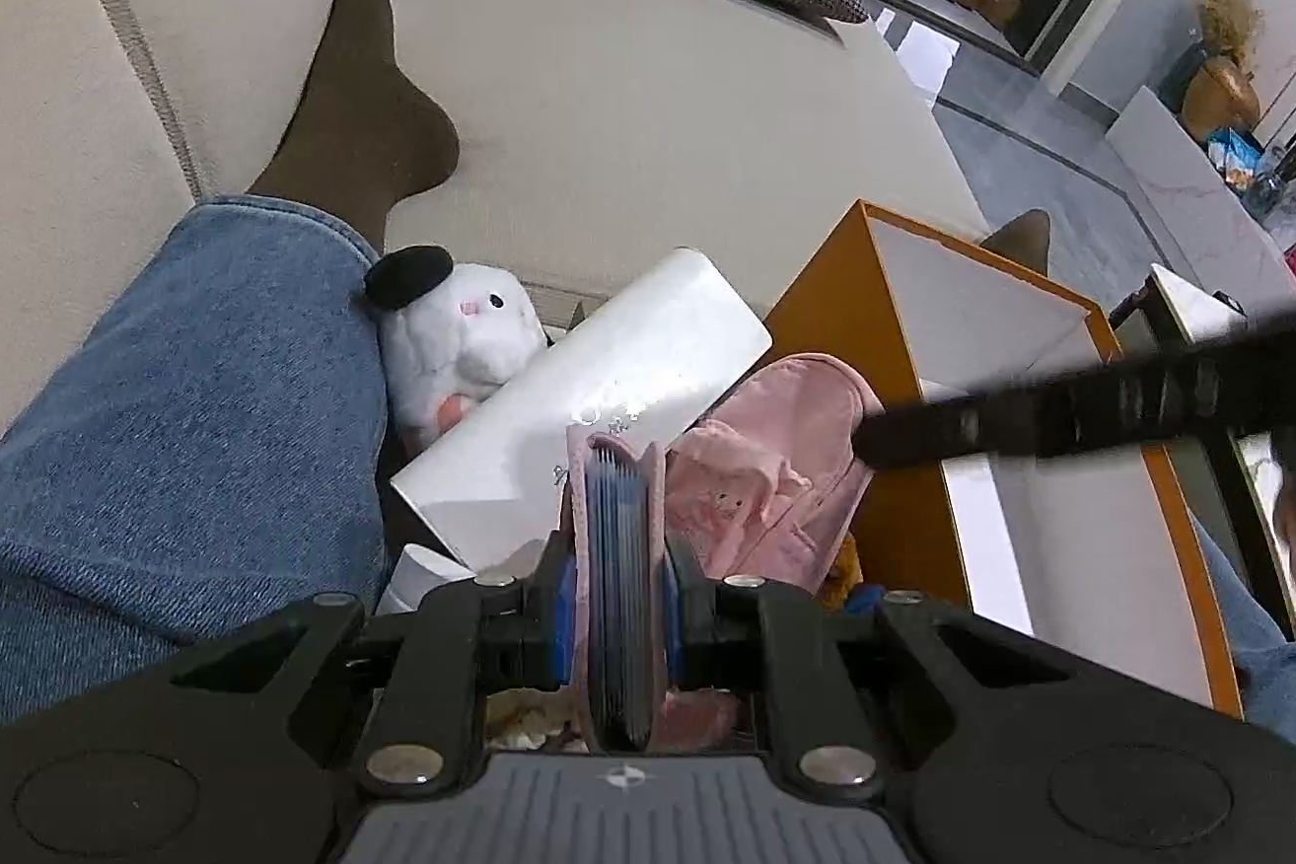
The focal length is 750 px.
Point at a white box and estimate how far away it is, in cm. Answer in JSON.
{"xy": [591, 397], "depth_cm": 27.2}
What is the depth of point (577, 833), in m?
0.055
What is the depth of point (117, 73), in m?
0.258
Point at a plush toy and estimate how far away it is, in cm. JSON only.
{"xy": [463, 338], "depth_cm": 29.1}
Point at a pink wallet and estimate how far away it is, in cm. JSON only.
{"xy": [617, 595], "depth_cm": 13.3}
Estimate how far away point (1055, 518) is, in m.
0.414
